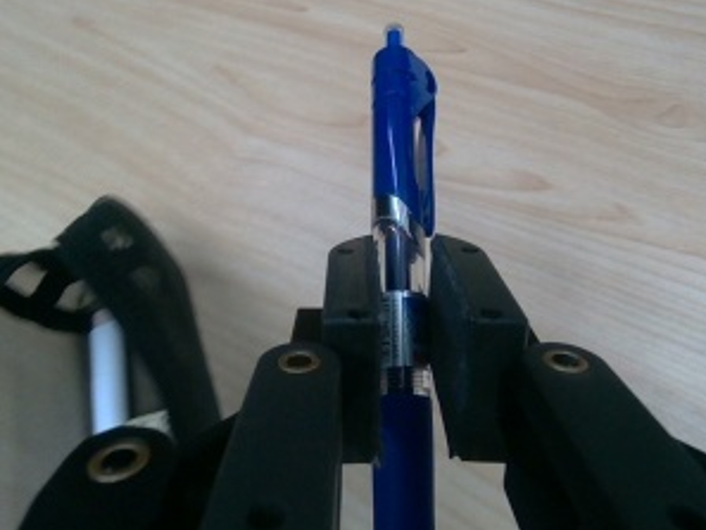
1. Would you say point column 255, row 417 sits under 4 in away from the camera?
yes
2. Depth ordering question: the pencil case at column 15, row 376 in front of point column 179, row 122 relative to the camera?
yes
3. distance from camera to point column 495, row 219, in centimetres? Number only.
22.4
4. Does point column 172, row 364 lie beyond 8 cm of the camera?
yes
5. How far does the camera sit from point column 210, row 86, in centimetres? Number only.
28.2
